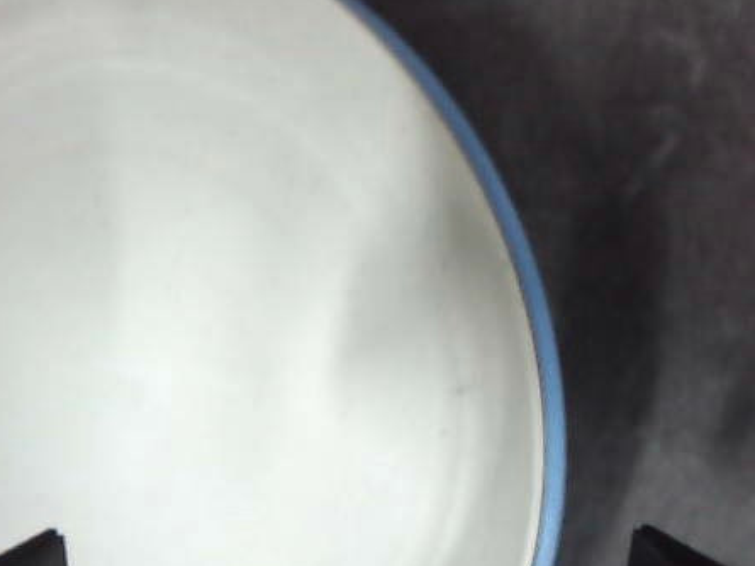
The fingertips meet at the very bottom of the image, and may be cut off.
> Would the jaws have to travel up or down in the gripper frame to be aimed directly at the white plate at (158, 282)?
You'd move up.
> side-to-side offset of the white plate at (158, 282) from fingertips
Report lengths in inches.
My estimate is 1.8 in to the left.
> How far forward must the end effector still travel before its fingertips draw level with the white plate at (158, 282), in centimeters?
Around 7.7 cm to go.
